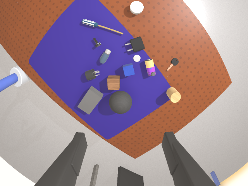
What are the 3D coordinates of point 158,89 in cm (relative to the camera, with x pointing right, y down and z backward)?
(11.9, -1.0, -41.9)

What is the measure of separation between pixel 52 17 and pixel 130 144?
595mm

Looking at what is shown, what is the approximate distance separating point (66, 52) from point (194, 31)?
434 millimetres

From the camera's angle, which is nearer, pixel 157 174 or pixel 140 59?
pixel 140 59

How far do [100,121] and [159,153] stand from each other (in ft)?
4.401

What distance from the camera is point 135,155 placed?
56.4cm

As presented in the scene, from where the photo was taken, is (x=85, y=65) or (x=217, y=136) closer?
(x=85, y=65)

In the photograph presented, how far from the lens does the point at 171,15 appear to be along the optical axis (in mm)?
316

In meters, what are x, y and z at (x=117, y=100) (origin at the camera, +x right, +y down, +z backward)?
(-0.019, 0.023, -0.364)

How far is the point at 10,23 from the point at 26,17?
10.8 centimetres

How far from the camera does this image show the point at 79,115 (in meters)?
0.471

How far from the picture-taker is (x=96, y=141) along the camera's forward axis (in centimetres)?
139.6

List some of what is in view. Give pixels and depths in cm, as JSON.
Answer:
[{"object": "coin", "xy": [136, 58], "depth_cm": 37.5}, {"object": "battery", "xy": [150, 67], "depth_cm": 36.2}, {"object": "charger", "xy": [136, 44], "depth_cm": 33.9}, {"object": "ball", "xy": [120, 102], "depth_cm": 36.2}, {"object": "cube", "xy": [128, 69], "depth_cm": 36.3}, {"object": "plug", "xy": [105, 56], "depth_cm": 35.7}]

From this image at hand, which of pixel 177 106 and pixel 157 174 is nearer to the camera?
pixel 177 106

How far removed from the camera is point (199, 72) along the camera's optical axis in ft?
1.273

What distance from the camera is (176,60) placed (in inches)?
14.66

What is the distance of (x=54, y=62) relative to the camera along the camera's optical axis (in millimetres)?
384

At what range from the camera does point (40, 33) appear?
0.339m
